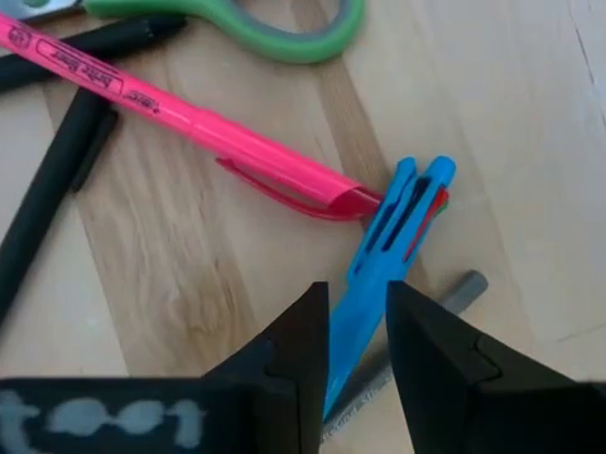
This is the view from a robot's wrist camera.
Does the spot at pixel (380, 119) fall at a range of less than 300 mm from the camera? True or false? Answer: true
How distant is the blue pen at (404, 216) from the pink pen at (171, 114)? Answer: The pink pen at (171, 114) and the blue pen at (404, 216) are 78 mm apart.
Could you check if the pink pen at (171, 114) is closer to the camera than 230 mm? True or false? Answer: true
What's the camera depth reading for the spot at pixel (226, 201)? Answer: The spot at pixel (226, 201) appears at a camera distance of 139 mm.
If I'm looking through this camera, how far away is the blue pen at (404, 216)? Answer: The distance between the camera and the blue pen at (404, 216) comes out to 126 mm.
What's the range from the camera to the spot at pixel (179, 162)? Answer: Along the camera's viewing axis, the spot at pixel (179, 162) is 140 mm out.
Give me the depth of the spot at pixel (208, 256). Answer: Along the camera's viewing axis, the spot at pixel (208, 256) is 139 mm out.
